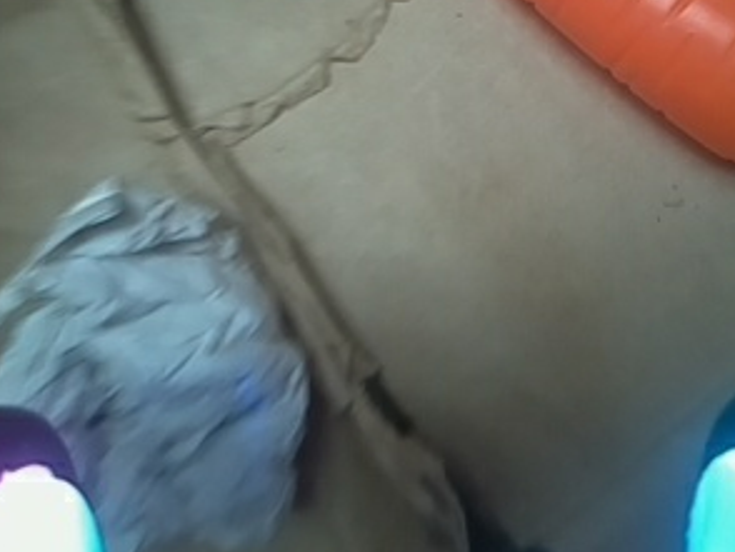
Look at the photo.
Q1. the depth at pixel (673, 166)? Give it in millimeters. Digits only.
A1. 152

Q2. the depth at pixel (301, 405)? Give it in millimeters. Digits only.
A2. 130

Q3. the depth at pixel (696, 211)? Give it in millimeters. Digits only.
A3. 151

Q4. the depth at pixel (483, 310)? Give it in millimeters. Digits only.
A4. 157

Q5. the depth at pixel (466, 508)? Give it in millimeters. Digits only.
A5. 159

